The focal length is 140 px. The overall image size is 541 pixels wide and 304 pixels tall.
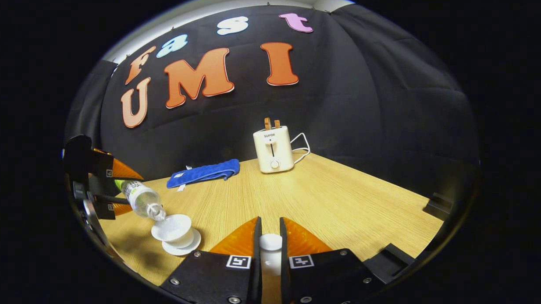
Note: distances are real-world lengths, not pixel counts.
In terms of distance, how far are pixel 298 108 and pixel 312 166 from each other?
1.264 feet

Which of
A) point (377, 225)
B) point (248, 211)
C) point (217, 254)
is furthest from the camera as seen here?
point (248, 211)

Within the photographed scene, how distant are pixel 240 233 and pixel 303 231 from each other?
5.5cm

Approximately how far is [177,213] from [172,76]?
2.517 ft

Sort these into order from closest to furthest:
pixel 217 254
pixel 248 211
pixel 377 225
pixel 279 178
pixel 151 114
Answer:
pixel 217 254 < pixel 377 225 < pixel 248 211 < pixel 279 178 < pixel 151 114

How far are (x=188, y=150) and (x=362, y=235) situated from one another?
2.595 ft

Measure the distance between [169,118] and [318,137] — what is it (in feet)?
2.761

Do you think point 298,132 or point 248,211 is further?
point 298,132

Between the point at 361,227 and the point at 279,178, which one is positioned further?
the point at 279,178

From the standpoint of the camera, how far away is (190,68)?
54.3 centimetres

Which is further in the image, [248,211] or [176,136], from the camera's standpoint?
[176,136]

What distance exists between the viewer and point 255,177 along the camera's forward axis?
1.630 ft

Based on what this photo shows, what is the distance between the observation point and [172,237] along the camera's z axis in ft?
0.388

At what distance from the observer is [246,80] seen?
0.624 metres

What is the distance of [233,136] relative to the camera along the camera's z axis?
691mm

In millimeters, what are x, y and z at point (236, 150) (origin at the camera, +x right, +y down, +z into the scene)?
(-178, -10, 715)

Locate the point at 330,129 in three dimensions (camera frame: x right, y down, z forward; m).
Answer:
(0.340, -0.144, 0.737)

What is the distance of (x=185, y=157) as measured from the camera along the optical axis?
668mm

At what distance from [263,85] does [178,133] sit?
1.732ft

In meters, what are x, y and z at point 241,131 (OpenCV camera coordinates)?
(-0.144, -0.120, 0.693)

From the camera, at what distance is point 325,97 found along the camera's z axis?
0.705 metres

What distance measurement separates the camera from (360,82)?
0.556 m

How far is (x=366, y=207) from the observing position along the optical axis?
0.197 m
